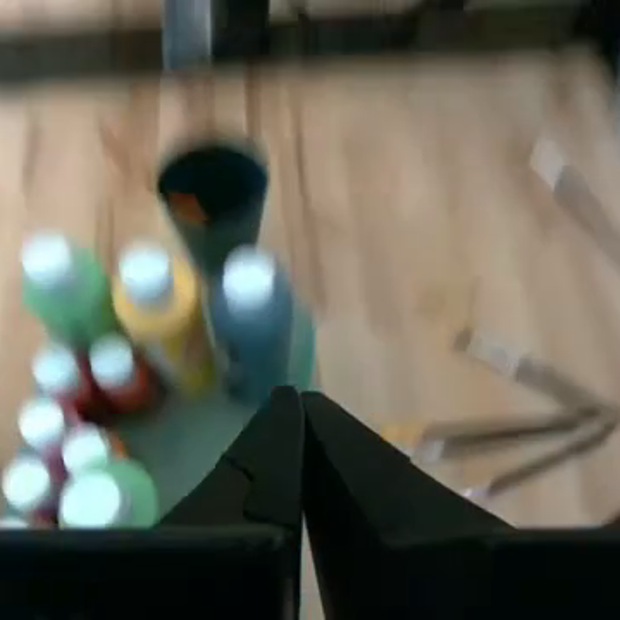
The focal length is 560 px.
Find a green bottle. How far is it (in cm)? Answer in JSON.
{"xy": [64, 281], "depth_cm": 30.9}
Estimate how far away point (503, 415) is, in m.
0.42
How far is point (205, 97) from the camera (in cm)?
57.1
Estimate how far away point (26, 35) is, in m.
0.60
